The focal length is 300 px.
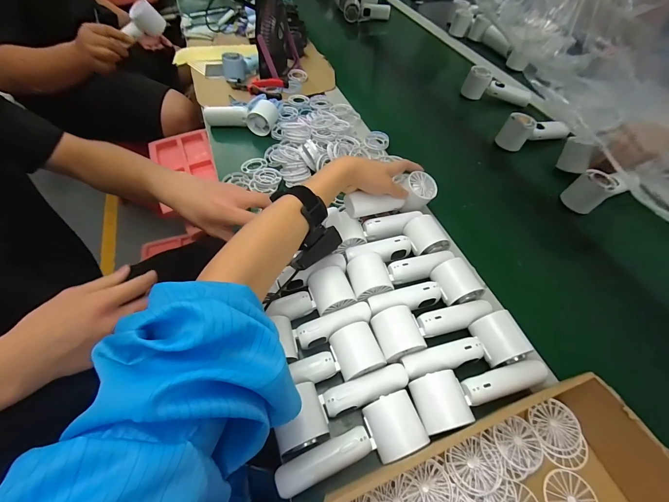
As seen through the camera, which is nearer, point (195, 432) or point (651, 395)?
point (195, 432)

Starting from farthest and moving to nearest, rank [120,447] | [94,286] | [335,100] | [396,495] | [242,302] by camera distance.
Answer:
[335,100] → [94,286] → [396,495] → [242,302] → [120,447]

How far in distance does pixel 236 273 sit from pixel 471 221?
57.8cm

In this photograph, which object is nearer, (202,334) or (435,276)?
(202,334)

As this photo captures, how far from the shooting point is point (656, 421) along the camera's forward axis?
448 millimetres

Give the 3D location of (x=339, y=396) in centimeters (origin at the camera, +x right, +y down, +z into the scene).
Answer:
(0.5, 15.8, 32.3)

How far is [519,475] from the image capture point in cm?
29.7

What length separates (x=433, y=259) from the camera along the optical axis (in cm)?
42.8

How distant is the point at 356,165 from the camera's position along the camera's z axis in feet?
1.30

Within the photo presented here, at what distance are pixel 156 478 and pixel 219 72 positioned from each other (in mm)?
985

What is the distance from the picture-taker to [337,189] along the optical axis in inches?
15.50

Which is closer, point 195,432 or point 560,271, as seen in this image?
point 195,432

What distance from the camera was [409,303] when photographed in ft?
1.31

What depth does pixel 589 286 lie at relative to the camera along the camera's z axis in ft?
1.72

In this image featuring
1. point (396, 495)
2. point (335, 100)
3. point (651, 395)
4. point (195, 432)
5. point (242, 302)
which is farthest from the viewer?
point (335, 100)

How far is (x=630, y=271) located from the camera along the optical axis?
48.3 cm

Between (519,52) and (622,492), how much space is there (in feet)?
3.15

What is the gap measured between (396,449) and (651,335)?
0.47m

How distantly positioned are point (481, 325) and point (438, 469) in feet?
0.54

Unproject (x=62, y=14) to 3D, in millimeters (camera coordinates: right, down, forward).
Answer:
(-1008, -875, 1103)

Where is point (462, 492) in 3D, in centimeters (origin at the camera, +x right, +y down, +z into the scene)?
(12.6, 23.8, 29.4)

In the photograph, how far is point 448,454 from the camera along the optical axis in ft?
1.02

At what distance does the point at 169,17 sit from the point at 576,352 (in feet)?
5.97
